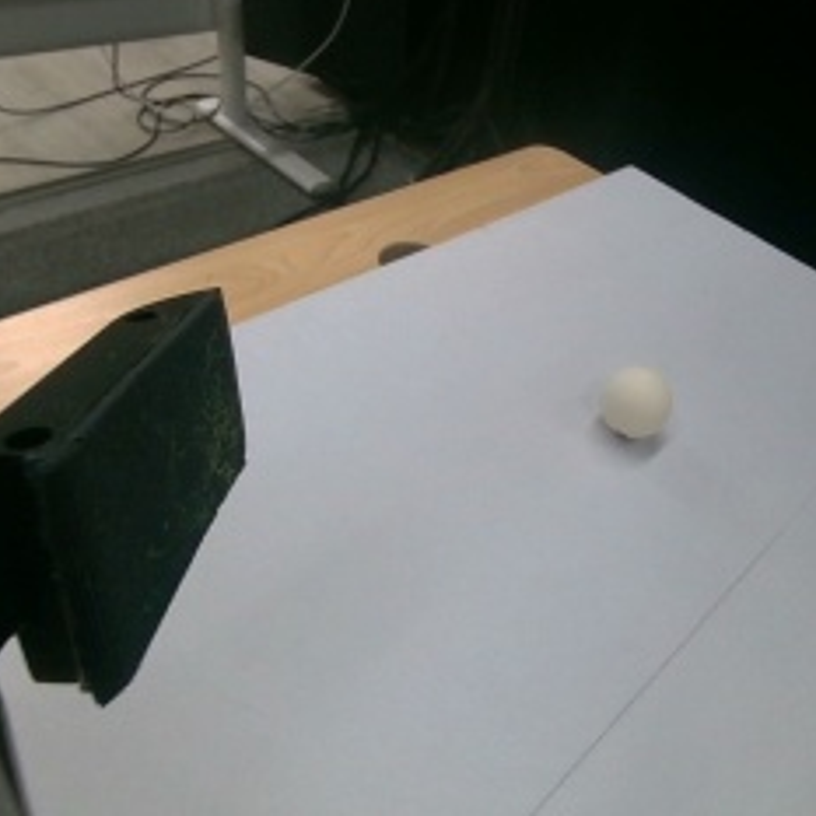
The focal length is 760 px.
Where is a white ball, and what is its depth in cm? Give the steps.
Location: (639, 393)
Edge pixels: (600, 402), (670, 402)
Size in pixels = 670 − 600 = 70 px
Physical size ≈ 3.8 cm
Distance from the camera = focal length × physical size ÷ size in pixels = 760 × 3.8 ÷ 70 = 41.3 cm
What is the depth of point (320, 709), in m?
0.292
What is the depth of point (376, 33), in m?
1.835
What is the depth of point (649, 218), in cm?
63.6
